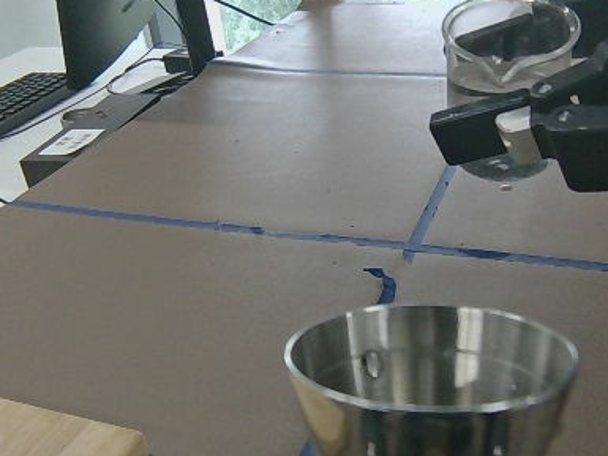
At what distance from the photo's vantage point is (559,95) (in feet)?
0.76

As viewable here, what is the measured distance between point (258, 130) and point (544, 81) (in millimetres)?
600

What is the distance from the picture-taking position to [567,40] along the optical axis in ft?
0.84

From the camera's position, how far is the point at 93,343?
20.36 inches

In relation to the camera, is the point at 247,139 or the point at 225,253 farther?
the point at 247,139

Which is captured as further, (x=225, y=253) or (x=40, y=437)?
(x=225, y=253)

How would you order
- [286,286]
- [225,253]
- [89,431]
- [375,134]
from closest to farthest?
[89,431], [286,286], [225,253], [375,134]

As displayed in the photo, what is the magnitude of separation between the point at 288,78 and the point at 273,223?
1.265ft

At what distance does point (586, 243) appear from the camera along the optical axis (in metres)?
0.55

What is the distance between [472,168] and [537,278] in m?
0.27

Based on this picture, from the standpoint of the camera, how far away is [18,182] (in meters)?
1.02

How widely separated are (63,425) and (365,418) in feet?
0.96

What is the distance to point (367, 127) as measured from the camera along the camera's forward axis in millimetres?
796

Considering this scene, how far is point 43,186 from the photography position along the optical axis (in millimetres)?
753

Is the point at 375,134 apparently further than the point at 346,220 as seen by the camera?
Yes

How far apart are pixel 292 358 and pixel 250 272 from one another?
369mm

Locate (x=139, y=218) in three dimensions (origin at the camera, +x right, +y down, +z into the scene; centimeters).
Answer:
(-14.6, -0.9, 67.0)

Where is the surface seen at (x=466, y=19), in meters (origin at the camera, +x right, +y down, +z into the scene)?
(0.062, -0.080, 0.277)

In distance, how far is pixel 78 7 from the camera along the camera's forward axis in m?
0.87

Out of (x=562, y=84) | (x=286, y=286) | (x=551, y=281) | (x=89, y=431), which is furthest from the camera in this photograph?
(x=286, y=286)

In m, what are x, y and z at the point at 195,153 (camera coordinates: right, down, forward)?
(-0.114, -0.078, 0.784)

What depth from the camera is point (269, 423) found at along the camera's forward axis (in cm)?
42.9
